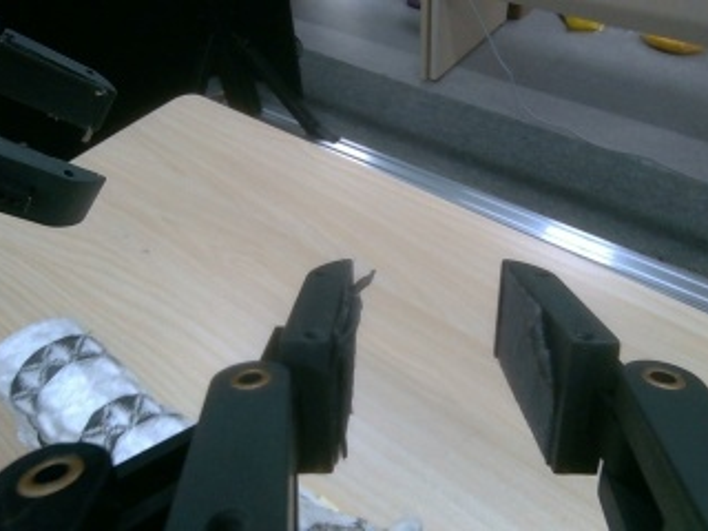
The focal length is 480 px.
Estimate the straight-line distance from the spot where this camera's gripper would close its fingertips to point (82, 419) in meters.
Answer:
0.104

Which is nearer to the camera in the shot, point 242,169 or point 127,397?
point 127,397

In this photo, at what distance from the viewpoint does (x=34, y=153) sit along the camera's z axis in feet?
0.534

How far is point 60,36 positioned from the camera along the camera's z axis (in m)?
1.085

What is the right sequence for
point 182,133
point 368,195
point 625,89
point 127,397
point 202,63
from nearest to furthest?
1. point 127,397
2. point 368,195
3. point 182,133
4. point 202,63
5. point 625,89

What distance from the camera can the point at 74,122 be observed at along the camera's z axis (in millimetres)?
215

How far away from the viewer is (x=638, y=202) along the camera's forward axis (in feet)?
4.239

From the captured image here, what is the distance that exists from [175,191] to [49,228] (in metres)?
0.123

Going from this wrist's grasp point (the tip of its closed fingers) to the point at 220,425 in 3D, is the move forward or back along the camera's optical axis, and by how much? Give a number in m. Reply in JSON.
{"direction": "back", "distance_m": 0.052}

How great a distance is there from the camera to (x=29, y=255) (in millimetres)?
467

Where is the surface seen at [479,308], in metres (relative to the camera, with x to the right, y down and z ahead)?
(0.101, 0.035, 0.382)

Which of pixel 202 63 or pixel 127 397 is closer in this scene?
pixel 127 397

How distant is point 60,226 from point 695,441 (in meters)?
0.191

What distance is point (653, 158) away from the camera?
4.579 feet

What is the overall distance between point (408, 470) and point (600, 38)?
206.4 cm

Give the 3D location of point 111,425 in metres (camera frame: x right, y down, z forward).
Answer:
(-0.067, 0.045, 0.138)

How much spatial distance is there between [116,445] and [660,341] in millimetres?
365

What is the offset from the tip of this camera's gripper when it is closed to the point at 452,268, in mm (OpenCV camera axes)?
(70, -4, 298)

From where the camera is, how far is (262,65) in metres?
1.441

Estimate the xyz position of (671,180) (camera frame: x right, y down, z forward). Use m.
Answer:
(0.918, -0.247, 1.330)

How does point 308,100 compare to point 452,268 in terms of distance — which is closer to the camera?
point 452,268

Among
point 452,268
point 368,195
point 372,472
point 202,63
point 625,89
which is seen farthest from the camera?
point 625,89

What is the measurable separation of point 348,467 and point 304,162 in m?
0.320

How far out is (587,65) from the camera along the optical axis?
5.660 feet

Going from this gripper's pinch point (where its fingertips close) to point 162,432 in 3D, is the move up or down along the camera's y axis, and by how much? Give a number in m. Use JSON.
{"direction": "down", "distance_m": 0.041}

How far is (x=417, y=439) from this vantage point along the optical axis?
323mm

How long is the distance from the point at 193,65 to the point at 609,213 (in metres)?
1.271
